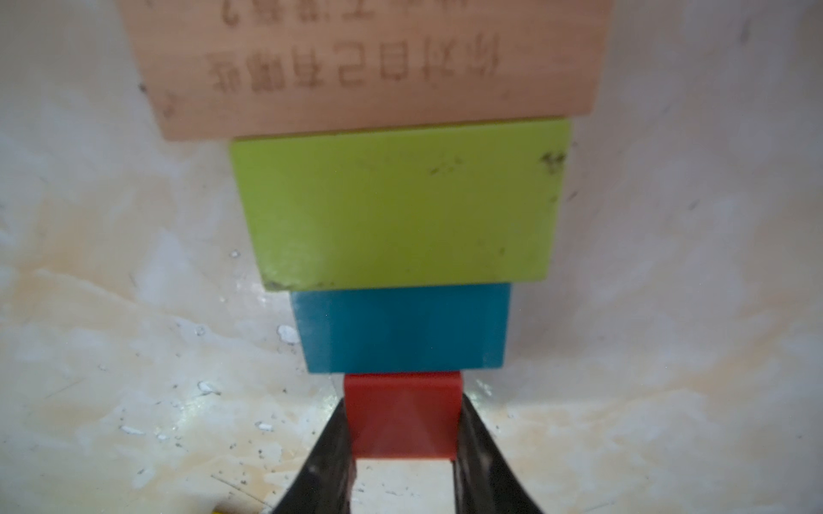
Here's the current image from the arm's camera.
left-right and up-down from the gripper axis to the teal block at (401, 329): 1 mm to the left, 42 mm up
finger-to-red block at (403, 422) gap: 20 mm
